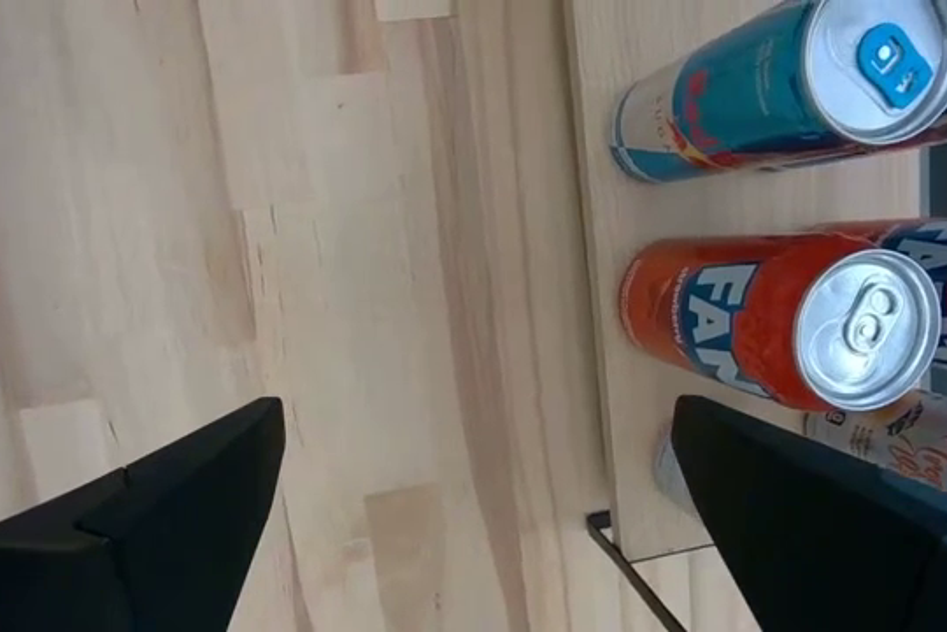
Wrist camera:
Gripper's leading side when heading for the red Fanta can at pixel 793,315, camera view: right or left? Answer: Right.
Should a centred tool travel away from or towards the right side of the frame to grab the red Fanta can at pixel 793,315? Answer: Towards.
